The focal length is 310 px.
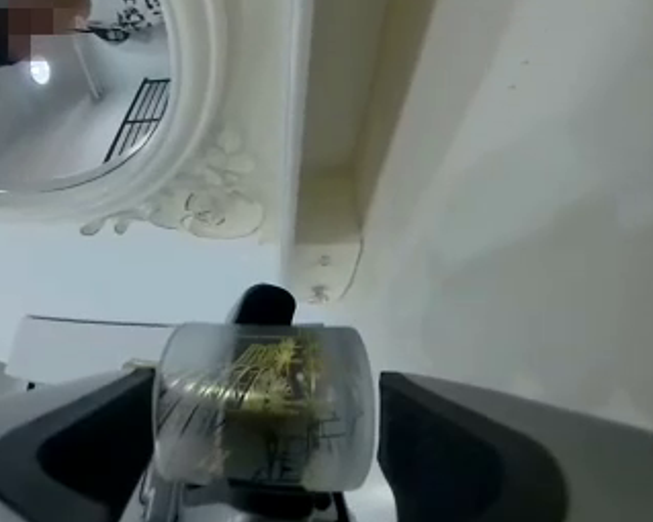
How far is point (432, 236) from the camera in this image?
0.216m

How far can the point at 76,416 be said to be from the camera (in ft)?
0.193

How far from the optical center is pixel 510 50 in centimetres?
11.9

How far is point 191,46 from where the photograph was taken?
0.657ft

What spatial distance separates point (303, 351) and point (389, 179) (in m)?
0.213

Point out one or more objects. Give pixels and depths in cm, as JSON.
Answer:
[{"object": "bottle", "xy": [265, 432], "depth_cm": 9.3}]

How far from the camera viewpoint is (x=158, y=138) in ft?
0.941

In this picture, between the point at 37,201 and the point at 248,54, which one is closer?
the point at 248,54

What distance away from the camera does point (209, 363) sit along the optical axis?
0.321 feet

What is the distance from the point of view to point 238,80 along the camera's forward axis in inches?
10.00

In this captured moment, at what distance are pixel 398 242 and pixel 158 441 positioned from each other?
0.752ft

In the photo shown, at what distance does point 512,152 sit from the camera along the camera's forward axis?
135mm

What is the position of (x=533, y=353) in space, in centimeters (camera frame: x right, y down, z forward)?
(9.4, 4.3, 13.2)

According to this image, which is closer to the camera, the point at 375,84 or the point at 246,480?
the point at 246,480

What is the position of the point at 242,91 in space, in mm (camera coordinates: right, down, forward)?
(-78, -167, 267)

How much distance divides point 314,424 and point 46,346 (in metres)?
1.352
